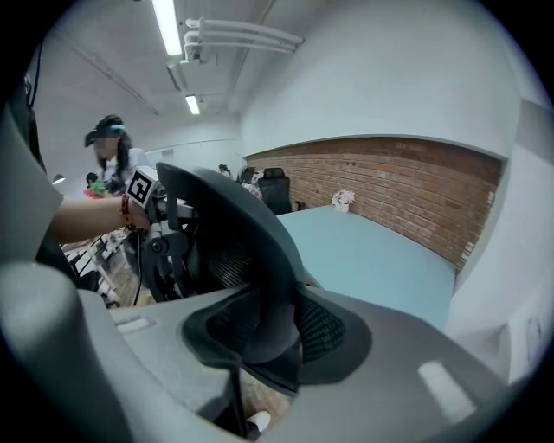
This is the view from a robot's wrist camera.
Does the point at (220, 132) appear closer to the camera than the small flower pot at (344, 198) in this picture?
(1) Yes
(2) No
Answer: (2) No
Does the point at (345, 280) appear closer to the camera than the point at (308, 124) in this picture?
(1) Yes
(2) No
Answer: (1) Yes
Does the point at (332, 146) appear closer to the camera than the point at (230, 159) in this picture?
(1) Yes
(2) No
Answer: (1) Yes
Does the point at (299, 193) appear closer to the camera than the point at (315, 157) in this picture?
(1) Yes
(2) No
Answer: (2) No
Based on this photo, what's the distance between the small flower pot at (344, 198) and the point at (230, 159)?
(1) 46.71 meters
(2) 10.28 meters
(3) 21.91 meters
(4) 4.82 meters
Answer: (4) 4.82 meters
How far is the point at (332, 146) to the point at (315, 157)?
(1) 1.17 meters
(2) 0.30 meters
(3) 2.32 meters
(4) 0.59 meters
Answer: (2) 0.30 meters
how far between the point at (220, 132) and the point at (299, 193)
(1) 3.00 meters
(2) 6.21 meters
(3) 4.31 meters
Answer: (3) 4.31 meters
